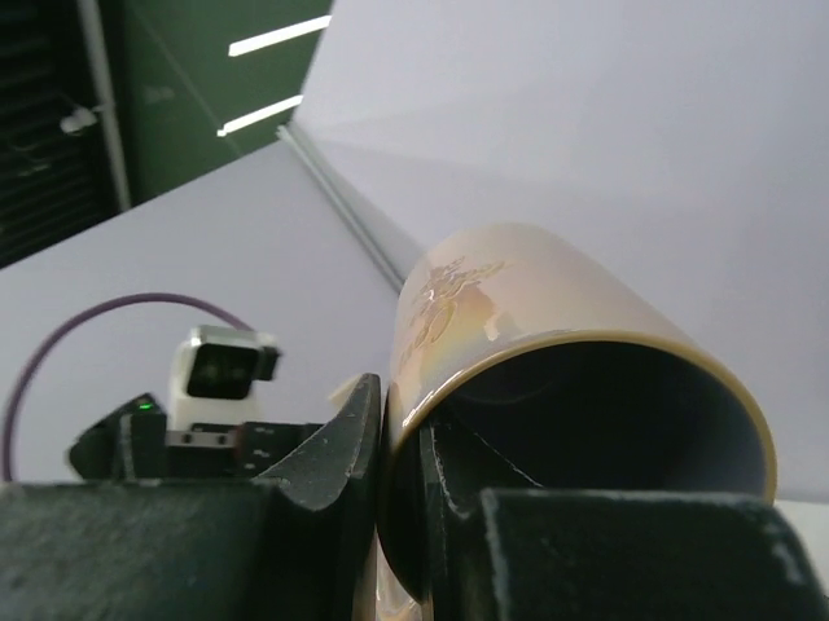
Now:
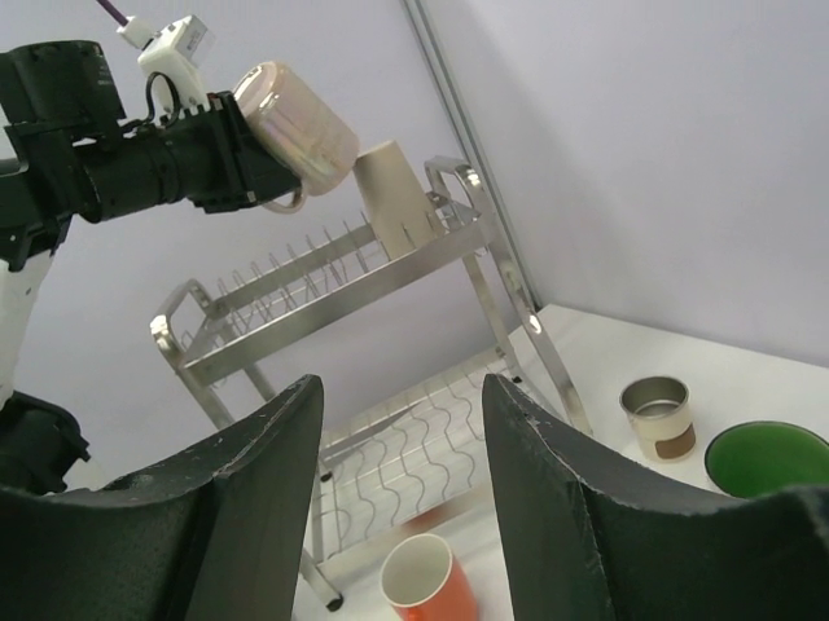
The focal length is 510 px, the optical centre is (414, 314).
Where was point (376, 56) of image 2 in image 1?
[349, 295]
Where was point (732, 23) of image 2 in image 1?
[612, 231]
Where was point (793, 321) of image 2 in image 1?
[782, 463]
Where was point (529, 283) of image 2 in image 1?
hidden
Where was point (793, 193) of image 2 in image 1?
[721, 348]
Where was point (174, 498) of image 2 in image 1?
on the gripper
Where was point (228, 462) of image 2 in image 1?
on the gripper
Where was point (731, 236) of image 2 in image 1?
hidden
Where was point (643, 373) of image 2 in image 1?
hidden
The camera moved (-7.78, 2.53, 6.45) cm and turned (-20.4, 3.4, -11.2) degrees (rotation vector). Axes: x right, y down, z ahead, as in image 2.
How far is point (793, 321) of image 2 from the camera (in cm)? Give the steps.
Match in image 1: (782, 463)
Lens distortion: small
Without the rotation = (782, 463) rotated by (20.4, -3.4, 11.2) degrees = (703, 335)
Parallax in x = 703 - 793 = -90 px
Pixels from centre = 703 - 414 = 289 px
Depth = (focal length · move right - pixels from centre · move ahead) / parallax = (510 · (-7.78) - 289 · 6.45) / (-90) = (-3967.8 - 1864.05) / (-90) = -5831.85 / (-90) = 64.8 cm
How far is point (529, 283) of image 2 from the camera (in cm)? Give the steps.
Match in image 1: hidden, so can't triangulate
Depth ≈ 108.4 cm
